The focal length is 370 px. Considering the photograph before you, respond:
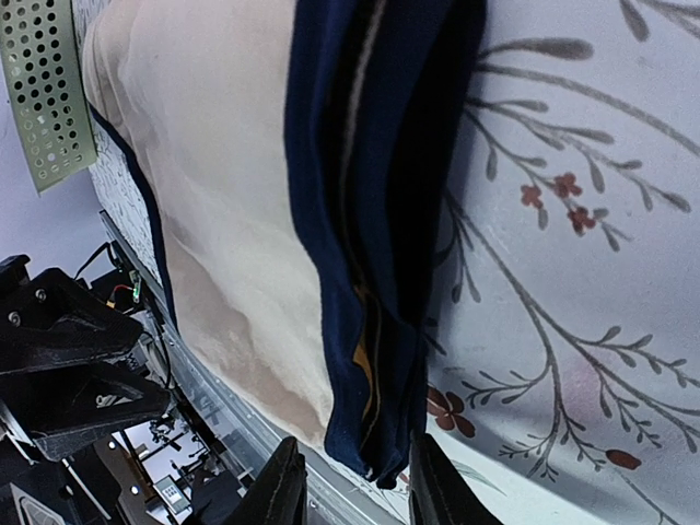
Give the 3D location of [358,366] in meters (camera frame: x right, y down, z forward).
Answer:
(0.001, 0.023, 0.079)

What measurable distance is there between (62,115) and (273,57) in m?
0.390

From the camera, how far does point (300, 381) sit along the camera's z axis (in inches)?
4.75

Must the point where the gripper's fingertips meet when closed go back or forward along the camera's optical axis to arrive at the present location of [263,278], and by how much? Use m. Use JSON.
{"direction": "forward", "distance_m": 0.019}

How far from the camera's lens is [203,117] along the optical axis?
0.088 metres

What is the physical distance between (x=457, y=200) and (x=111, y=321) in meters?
0.146

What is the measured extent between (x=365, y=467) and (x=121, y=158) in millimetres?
281

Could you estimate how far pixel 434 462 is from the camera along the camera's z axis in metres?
0.076

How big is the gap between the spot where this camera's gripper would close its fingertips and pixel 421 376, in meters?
0.031

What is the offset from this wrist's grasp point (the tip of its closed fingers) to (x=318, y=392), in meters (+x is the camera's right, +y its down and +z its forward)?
(-0.012, -0.010, 0.022)

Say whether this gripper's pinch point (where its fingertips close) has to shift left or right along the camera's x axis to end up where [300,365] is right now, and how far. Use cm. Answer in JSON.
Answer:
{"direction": "left", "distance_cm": 1.8}

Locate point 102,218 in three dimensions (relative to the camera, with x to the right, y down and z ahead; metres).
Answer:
(-0.470, -0.079, 0.592)

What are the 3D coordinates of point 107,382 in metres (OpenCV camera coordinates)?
(-0.126, 0.063, 0.158)

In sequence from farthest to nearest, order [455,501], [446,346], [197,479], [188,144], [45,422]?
1. [197,479]
2. [45,422]
3. [188,144]
4. [446,346]
5. [455,501]

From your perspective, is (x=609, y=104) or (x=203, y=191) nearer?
(x=609, y=104)

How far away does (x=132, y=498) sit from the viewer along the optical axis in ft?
9.749

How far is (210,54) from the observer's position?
0.238ft

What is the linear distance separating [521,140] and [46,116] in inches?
17.08

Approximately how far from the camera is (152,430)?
351.8 cm

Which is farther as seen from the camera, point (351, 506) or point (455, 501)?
point (351, 506)

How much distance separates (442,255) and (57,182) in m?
0.437

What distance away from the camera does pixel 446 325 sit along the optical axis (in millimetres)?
79

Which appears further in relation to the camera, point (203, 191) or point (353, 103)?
point (203, 191)

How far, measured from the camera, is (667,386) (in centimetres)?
4.5

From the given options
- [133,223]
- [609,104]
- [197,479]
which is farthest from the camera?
[197,479]

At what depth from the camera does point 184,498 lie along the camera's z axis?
2.724 metres

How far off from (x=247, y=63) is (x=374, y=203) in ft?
0.135
